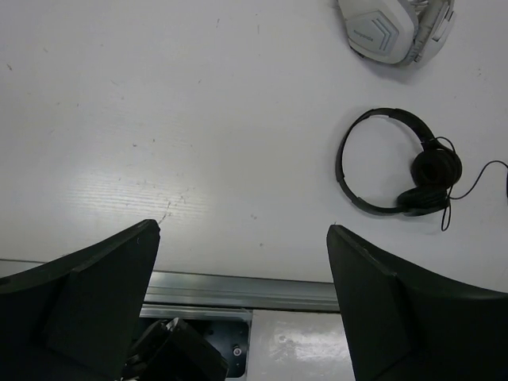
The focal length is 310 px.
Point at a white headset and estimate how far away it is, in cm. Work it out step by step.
Position in the image: (395, 32)
Endpoints: (347, 32), (448, 32)
Apparent span = 448 − 347 = 101 px
Physical span ≈ 14.5 cm
Depth = focal length × physical span / apparent span = 310 × 14.5 / 101 = 44.5 cm
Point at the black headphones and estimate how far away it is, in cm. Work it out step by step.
Position in the image: (436, 168)
Endpoints: (336, 160), (460, 163)
Apparent span = √((460 − 336)² + (163 − 160)²) = 124 px
Physical span ≈ 18.2 cm
Depth = focal length × physical span / apparent span = 310 × 18.2 / 124 = 45.5 cm
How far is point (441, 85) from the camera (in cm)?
55.8
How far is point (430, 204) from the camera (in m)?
0.447
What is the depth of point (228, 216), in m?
0.436
